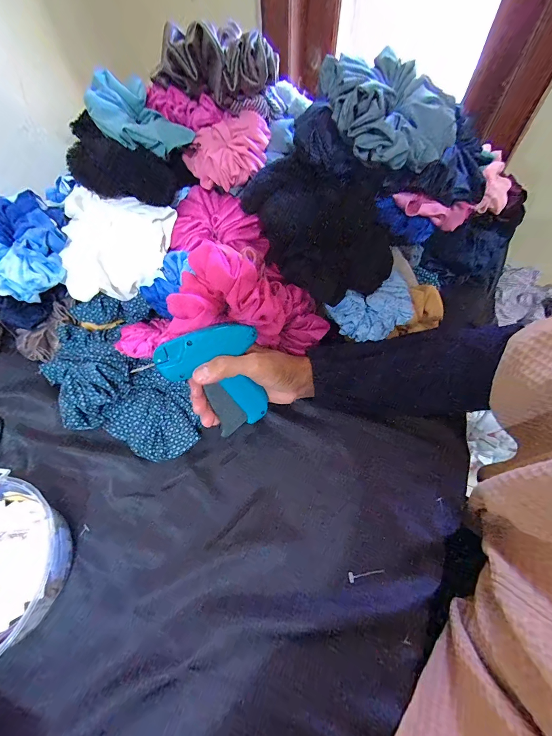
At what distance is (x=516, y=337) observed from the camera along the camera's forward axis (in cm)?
29.7

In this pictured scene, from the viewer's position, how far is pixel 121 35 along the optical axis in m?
0.666

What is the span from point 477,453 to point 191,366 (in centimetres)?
80.4

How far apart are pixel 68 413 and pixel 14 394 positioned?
4.16 inches

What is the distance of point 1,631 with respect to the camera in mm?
232

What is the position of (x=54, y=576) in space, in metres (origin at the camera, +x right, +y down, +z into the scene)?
(-0.186, 0.175, 0.255)

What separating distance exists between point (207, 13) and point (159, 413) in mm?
749

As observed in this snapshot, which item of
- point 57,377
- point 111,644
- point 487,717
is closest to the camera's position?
point 487,717

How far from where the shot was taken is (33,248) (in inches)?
12.54

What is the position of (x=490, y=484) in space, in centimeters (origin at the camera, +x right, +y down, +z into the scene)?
(18.8, 10.2, 26.7)

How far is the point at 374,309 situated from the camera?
1.113 ft

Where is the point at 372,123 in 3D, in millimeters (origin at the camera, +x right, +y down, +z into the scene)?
(81, -205, 257)

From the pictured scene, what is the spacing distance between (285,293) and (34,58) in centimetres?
58.3

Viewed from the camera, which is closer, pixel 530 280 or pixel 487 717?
pixel 487 717

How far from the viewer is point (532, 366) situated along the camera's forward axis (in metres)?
0.272

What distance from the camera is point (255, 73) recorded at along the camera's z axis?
310 mm

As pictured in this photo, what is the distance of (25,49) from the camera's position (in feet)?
1.536

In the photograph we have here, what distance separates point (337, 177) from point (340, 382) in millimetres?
222

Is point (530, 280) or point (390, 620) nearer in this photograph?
point (390, 620)

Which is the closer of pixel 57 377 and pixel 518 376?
pixel 518 376

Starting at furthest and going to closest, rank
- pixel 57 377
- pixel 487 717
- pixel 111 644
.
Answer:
pixel 57 377, pixel 111 644, pixel 487 717

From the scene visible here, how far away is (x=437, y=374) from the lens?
0.349 m

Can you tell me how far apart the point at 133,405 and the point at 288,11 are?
0.706 metres
